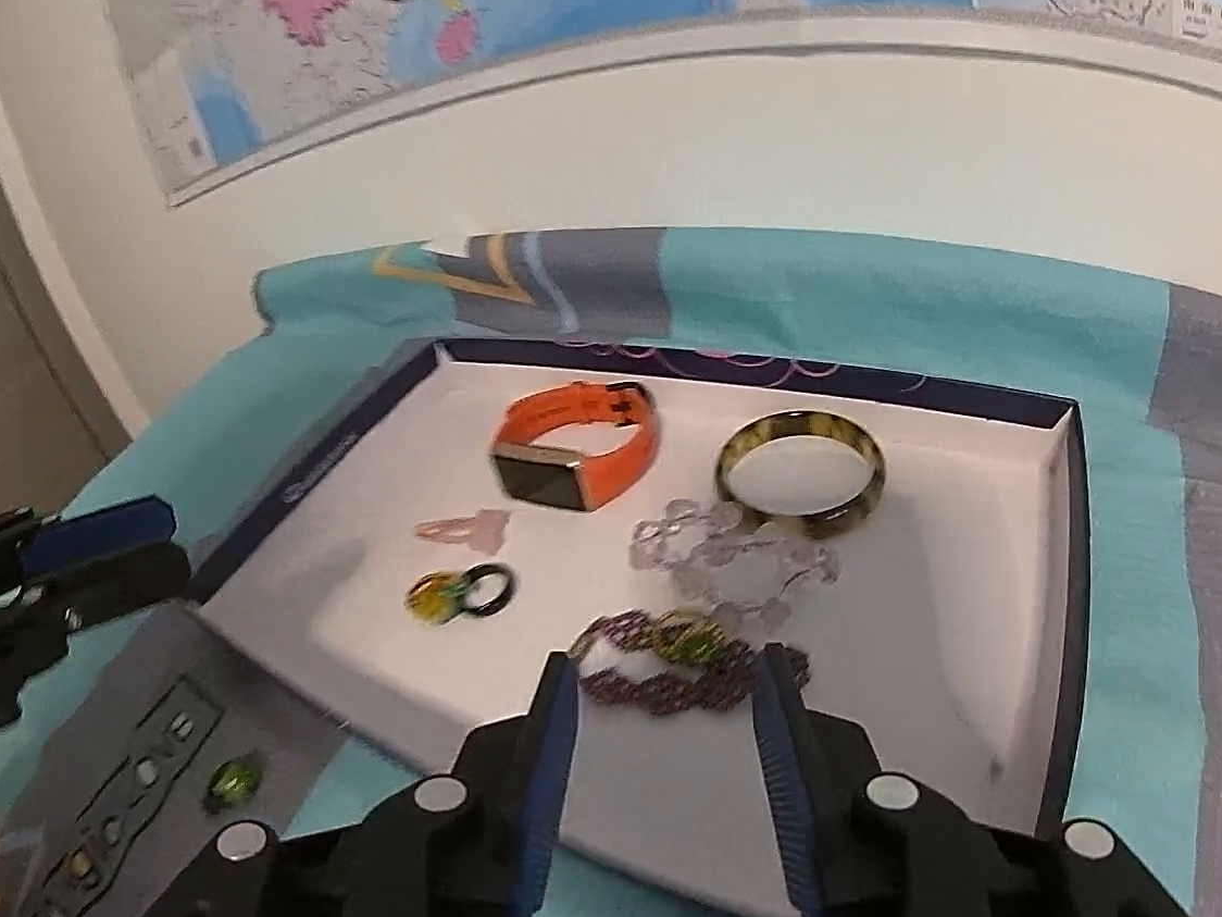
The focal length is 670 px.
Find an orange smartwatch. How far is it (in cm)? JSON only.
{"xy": [551, 476], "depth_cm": 24.1}
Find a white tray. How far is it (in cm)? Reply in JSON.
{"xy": [932, 644], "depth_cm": 18.0}
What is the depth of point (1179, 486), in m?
0.189
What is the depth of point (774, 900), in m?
0.138
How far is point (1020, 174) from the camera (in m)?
0.236
